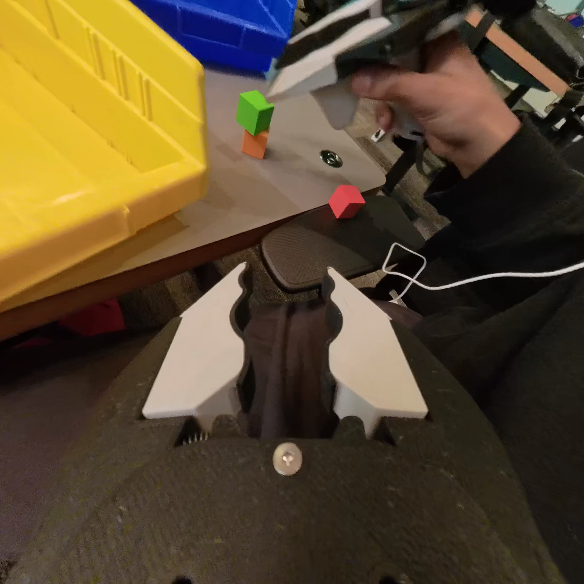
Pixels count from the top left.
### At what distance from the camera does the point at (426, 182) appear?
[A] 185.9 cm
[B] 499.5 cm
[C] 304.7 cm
A

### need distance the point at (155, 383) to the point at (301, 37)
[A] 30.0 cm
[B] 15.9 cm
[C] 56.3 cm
A

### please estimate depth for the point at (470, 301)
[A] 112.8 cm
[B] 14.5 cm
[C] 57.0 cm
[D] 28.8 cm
D

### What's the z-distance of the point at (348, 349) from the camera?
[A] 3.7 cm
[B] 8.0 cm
B

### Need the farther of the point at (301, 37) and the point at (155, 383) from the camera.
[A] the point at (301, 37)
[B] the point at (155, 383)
A

